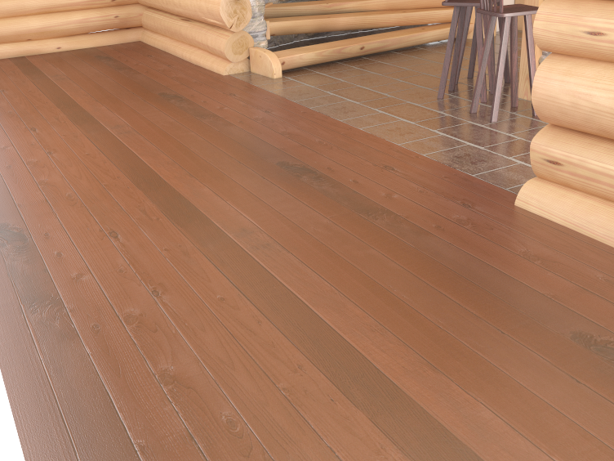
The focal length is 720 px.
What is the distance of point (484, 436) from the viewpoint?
253 cm

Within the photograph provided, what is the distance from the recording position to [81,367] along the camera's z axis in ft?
9.72

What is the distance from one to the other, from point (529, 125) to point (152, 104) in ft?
11.4

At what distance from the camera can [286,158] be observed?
17.2 ft

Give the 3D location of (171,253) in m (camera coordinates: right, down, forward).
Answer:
(-0.74, 0.13, 3.90)

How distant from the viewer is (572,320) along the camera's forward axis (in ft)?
10.4

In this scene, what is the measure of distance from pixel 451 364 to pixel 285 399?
678 mm

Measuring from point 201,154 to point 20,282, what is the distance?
81.9 inches

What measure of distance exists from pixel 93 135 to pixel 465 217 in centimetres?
336

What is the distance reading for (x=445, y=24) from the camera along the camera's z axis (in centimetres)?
913

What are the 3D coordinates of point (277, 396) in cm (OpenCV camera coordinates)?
(-11, 62, 275)

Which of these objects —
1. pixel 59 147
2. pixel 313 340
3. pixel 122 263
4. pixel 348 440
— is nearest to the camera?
pixel 348 440

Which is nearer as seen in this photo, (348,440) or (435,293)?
(348,440)

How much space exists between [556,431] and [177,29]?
768 cm

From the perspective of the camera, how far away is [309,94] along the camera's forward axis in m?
6.98

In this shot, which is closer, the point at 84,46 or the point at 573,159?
the point at 573,159

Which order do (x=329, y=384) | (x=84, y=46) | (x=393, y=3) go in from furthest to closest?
1. (x=84, y=46)
2. (x=393, y=3)
3. (x=329, y=384)

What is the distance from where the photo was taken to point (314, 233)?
13.3ft

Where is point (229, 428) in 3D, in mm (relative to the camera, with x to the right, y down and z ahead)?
(-278, 703, 2595)

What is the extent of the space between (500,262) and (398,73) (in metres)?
4.34

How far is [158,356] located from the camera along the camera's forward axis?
302 centimetres

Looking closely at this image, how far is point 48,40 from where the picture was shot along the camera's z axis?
9.80 metres

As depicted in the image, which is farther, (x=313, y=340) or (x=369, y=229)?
(x=369, y=229)
